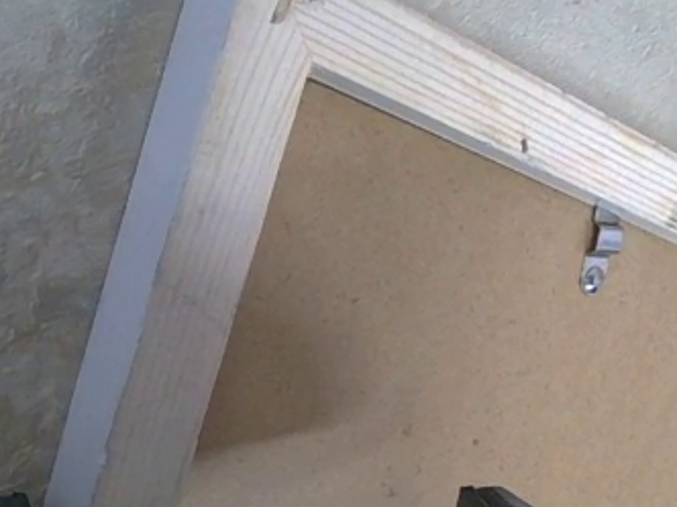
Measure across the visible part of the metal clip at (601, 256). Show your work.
Real size: about 1.9 cm
Opposite edges: (595, 293), (611, 209)
Size in pixels = sqrt((611 - 595)^2 + (293 - 209)^2) = 86 px
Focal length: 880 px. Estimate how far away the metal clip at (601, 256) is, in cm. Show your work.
Distance = focal length * real size / size in pixels = 880 * 1.9 / 86 = 19.4 cm
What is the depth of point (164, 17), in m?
0.14
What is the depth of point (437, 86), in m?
0.15
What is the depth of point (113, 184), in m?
0.15
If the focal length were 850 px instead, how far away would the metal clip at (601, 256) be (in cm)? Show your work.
Distance = focal length * real size / size in pixels = 850 * 1.9 / 86 = 18.8 cm
